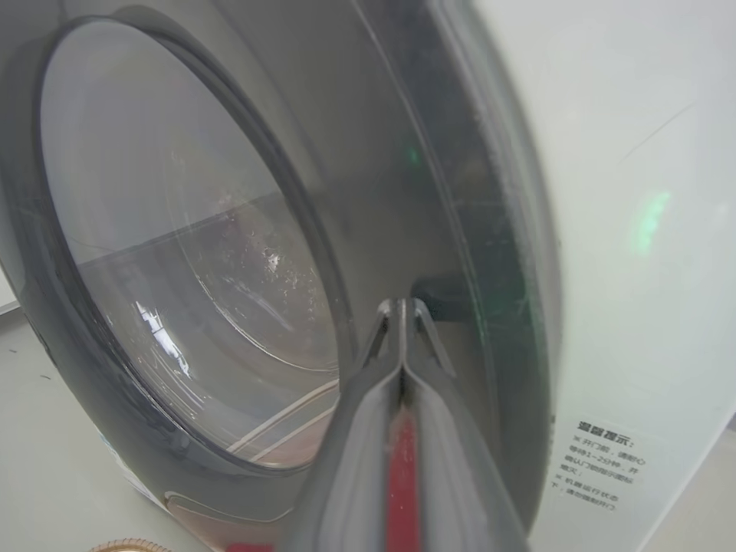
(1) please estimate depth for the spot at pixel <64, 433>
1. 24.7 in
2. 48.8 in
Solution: 1.
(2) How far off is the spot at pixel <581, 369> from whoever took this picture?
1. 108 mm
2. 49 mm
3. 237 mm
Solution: 1.
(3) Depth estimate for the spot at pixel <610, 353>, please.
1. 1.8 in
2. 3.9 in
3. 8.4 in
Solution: 2.
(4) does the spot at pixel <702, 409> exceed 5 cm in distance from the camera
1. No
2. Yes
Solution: 2.
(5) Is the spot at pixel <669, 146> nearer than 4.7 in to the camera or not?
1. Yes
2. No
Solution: 1.
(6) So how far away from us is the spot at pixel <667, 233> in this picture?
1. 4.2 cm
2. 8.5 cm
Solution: 2.
